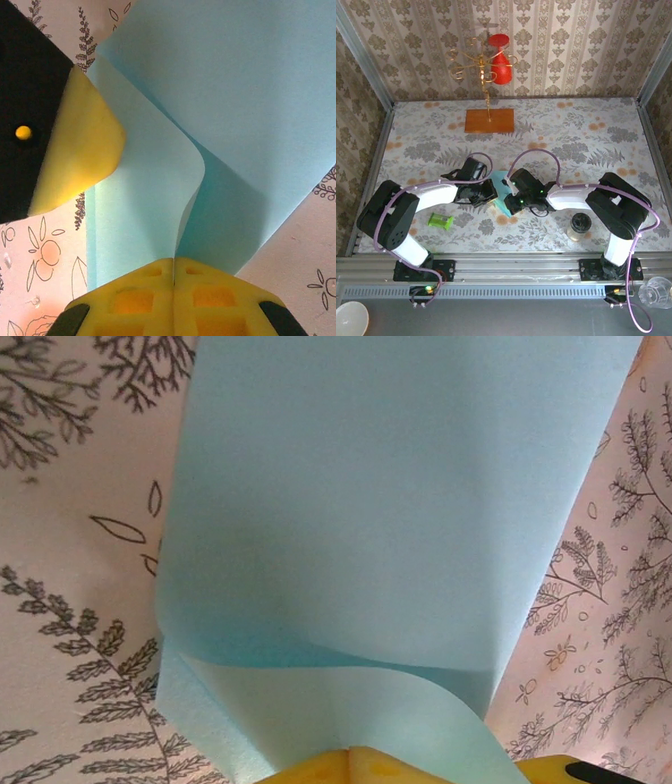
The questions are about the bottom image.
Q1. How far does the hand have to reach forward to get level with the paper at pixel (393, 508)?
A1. 19 mm ahead.

